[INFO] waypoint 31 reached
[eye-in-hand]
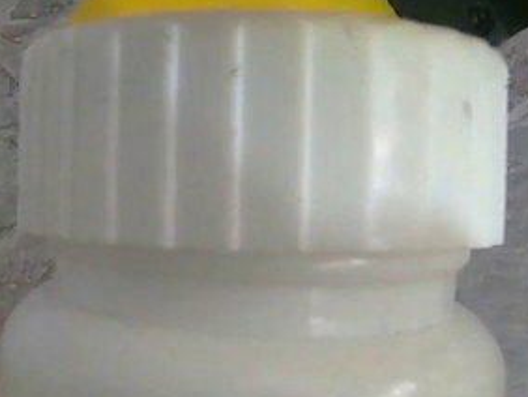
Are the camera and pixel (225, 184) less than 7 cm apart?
Yes.
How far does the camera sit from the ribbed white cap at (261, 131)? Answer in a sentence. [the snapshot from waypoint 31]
The ribbed white cap at (261, 131) appears at a camera distance of 4.5 cm.
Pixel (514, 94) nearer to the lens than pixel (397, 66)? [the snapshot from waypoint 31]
No.
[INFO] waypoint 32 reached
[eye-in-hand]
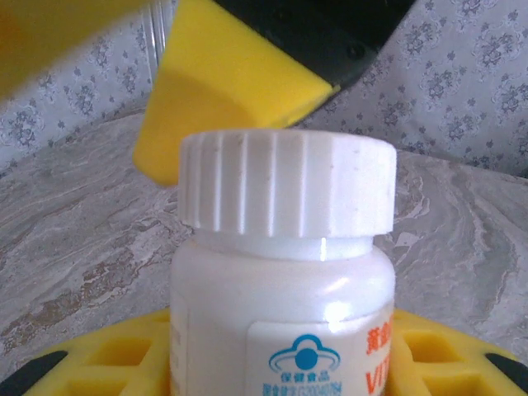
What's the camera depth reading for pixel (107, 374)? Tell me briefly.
Pixel (107, 374) lies at roughly 5.6 cm from the camera.
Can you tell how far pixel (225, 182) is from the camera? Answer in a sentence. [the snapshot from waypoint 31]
The distance from the camera to pixel (225, 182) comes out to 4.5 cm.
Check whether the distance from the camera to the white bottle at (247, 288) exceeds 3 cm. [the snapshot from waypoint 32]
Yes.
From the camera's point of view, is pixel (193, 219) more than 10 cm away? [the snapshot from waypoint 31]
No.
